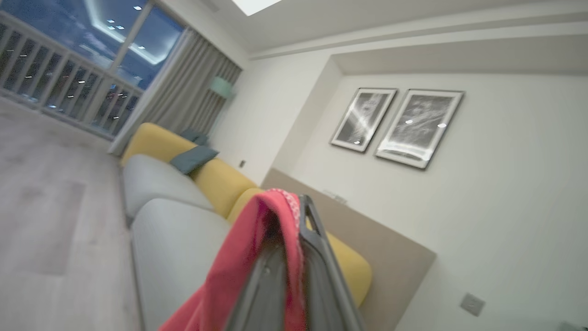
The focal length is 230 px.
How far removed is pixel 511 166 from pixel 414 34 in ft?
3.881

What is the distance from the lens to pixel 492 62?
1.468 meters

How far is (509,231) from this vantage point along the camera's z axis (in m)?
1.109

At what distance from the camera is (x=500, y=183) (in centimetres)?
122.6

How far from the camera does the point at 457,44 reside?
149.7 cm

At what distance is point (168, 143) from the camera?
276.9 cm

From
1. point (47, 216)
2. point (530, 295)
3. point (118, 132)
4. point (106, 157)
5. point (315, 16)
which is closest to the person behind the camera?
point (530, 295)

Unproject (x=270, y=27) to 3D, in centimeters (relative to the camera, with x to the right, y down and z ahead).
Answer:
(-29.9, -182.2, 299.8)

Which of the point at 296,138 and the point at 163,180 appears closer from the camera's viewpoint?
the point at 163,180

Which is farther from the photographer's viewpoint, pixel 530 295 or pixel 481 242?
pixel 481 242

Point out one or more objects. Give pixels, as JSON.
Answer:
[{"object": "clothing", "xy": [239, 271]}]

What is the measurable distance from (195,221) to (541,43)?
2223 millimetres

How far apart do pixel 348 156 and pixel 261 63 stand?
2495 mm

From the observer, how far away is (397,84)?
2.043m

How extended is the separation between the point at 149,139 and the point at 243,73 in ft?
6.693

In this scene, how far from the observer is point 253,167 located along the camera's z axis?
2.612m

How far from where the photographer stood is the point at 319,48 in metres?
2.632

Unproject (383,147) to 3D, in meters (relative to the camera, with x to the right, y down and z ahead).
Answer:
(0.735, -0.150, 1.867)
